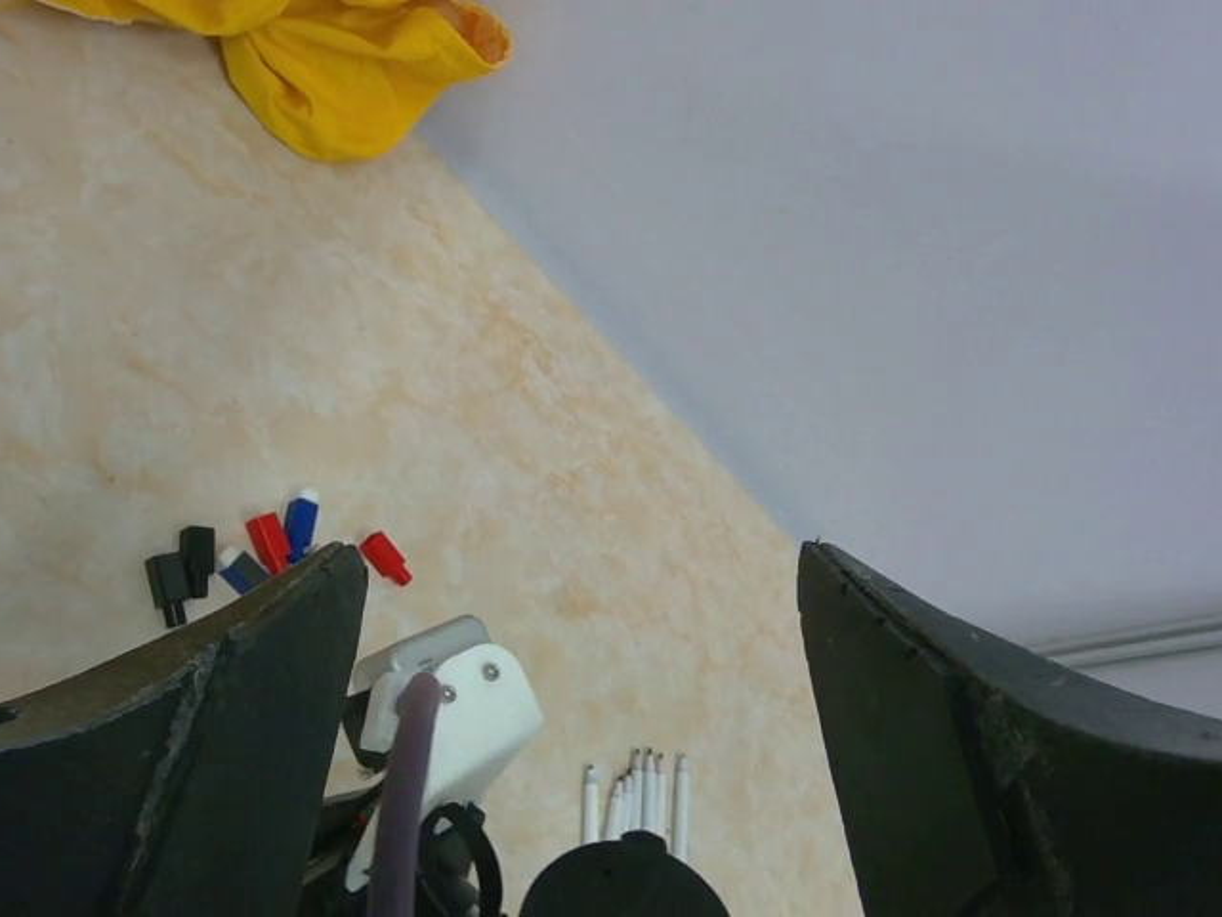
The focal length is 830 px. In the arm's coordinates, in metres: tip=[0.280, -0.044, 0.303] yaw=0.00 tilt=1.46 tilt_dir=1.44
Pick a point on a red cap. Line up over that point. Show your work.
Red cap: at (270, 543)
Where the gripper would land: (27, 764)
Offset right in the picture ~ 0.073 m
Offset up in the picture ~ 0.115 m
Picture right, in the arm's axes = (cos(yaw), sin(yaw)) = (cos(0.00), sin(0.00)) = (1.000, 0.000)
Picture up, in the arm's axes = (-sin(yaw), cos(yaw)) = (0.000, 1.000)
Move = offset right * picture right + offset up * picture up = 0.073 * (1.000, 0.000) + 0.115 * (0.000, 1.000) = (0.073, 0.115) m
Goal = tip + move = (0.280, -0.044) + (0.073, 0.115) = (0.353, 0.071) m
Distance to move = sqrt(0.073**2 + 0.115**2) = 0.136 m
Lined up to begin with (within 0.02 m)? 0.136 >= 0.02, so no
